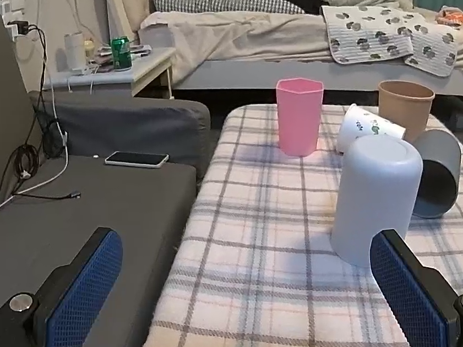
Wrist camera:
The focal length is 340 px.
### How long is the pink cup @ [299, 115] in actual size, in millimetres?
about 113 mm

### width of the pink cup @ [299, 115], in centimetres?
about 5.8 cm

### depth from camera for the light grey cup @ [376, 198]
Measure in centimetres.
about 24.7 cm

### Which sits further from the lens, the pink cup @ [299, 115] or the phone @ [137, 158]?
the phone

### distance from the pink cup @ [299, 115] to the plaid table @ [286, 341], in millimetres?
about 291 mm

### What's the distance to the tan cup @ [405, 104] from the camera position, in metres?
about 0.429 m

